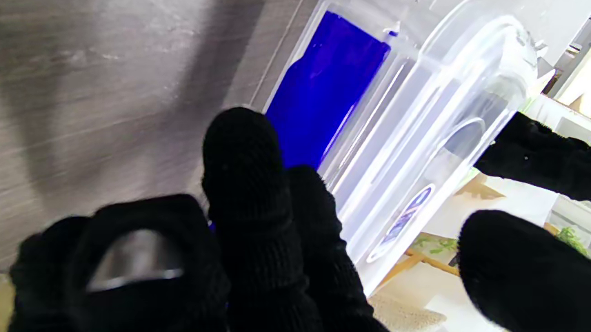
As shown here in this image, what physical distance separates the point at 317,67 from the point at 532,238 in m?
0.092

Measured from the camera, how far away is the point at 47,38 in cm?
9.6

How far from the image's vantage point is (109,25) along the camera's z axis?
0.107 meters

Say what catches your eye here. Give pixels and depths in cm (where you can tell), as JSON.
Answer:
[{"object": "blue clip", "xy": [321, 84], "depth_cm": 15.1}, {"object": "container", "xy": [425, 125]}]

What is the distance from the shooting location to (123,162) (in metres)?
0.141

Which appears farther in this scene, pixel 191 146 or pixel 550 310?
pixel 191 146

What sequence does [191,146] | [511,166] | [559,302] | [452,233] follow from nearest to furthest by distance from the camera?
[559,302]
[191,146]
[511,166]
[452,233]

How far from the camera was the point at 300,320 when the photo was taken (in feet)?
0.287

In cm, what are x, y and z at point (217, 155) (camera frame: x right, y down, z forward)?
(-1.9, -0.3, 9.2)

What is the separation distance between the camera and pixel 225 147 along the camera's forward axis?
9.2cm

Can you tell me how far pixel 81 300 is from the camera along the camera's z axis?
0.063 m

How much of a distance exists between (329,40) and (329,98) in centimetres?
2.2

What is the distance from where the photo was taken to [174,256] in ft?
0.226

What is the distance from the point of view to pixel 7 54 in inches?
3.57

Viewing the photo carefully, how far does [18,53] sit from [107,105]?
0.105 feet

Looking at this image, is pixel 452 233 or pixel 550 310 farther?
pixel 452 233

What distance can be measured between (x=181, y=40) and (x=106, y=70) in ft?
0.093

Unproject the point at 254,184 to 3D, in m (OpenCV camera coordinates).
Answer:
(-0.010, 0.004, 0.091)
